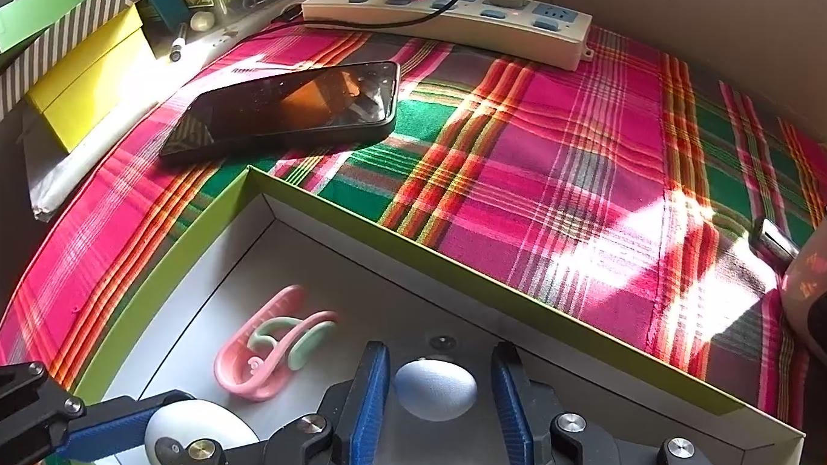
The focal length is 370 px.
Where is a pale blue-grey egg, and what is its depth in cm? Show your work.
Position in the image: (434, 389)
Opposite edges: (393, 381), (476, 398)
Span in the image = √((476 - 393)² + (398 - 381)²) = 85 px
Physical span ≈ 2.5 cm
Depth = focal length · physical span / span in the image = 370 · 2.5 / 85 = 10.9 cm
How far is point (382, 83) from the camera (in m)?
0.205
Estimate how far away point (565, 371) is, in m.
0.124
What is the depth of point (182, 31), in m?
0.326
